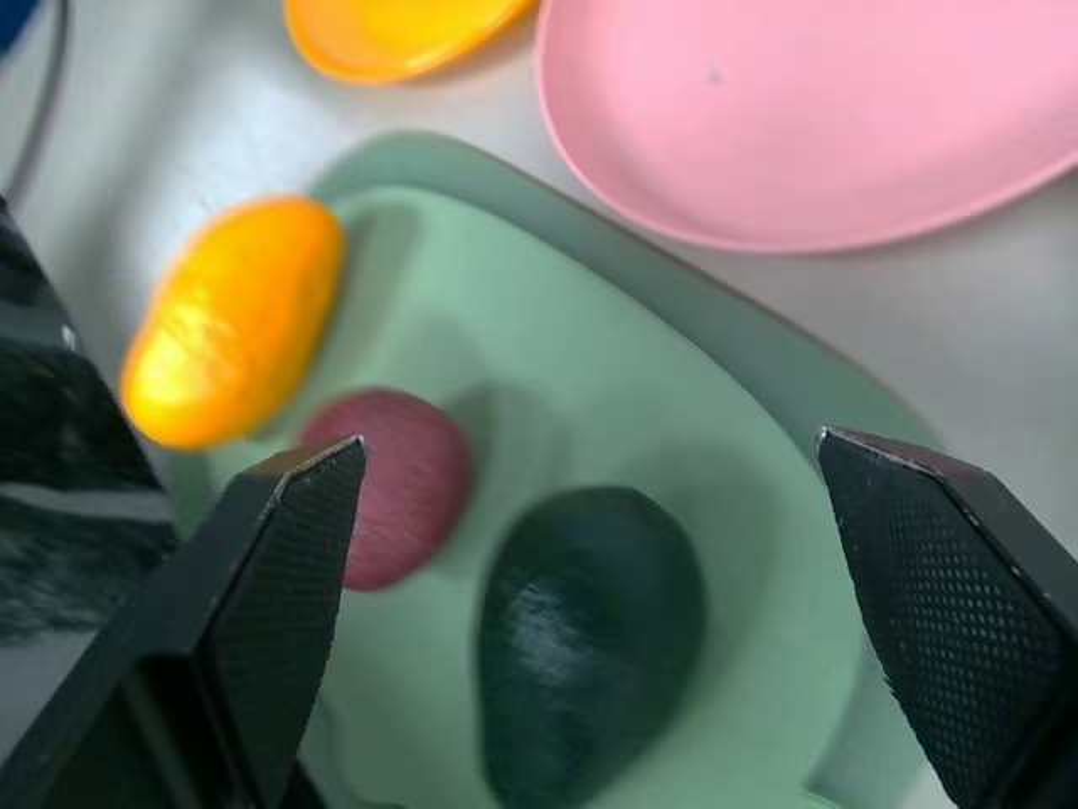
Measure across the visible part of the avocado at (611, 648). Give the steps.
True size ≈ 5.3 cm
Edge pixels: (479, 648), (699, 648)
Size in pixels = 699 - 479 = 220 px
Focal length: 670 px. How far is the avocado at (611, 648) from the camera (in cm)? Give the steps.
Depth = focal length × true size / size in pixels = 670 × 5.3 / 220 = 16.1 cm
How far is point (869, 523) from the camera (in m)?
0.087
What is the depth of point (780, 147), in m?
0.209
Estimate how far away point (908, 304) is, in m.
0.185
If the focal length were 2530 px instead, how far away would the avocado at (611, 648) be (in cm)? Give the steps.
Depth = focal length × true size / size in pixels = 2530 × 5.3 / 220 = 61.0 cm
